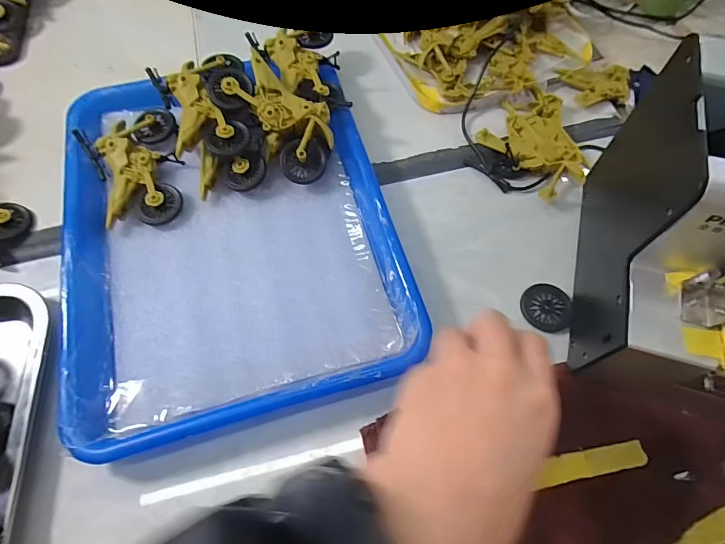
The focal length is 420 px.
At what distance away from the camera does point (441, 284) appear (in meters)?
0.335

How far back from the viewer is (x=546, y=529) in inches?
10.06

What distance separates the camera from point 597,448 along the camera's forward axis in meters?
0.274

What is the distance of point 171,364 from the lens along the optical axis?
0.981 feet

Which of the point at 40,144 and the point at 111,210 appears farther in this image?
the point at 40,144

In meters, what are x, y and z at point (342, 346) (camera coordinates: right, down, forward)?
(-0.015, 0.054, 0.304)

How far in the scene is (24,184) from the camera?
376 millimetres

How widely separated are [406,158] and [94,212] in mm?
278

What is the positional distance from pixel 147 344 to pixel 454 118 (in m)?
0.335

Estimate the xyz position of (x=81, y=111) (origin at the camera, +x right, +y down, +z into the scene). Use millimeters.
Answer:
(-257, -147, 381)

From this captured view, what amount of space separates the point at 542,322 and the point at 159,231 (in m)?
0.318

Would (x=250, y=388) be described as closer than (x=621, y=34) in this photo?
Yes

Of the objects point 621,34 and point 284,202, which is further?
point 621,34

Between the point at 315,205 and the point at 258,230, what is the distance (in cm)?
5.4

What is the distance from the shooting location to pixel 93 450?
0.256 m

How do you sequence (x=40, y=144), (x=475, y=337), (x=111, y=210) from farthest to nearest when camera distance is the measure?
1. (x=40, y=144)
2. (x=111, y=210)
3. (x=475, y=337)

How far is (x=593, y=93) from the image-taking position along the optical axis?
16.16 inches

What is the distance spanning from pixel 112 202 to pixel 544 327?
0.359m

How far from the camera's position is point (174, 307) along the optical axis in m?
0.320

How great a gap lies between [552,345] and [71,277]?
36.0 centimetres

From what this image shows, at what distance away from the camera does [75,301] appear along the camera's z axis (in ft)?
1.001

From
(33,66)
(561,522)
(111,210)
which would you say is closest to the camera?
(561,522)

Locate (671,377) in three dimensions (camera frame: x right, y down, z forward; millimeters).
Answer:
(202, 69, 273)
